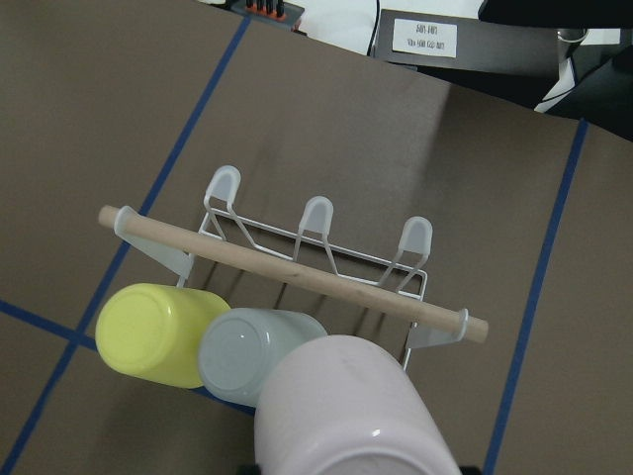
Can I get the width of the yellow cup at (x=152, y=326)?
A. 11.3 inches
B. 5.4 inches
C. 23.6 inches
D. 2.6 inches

D

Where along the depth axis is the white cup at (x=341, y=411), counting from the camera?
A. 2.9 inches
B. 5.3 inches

B

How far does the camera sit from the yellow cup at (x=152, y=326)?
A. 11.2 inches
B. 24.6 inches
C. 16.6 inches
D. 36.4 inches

A

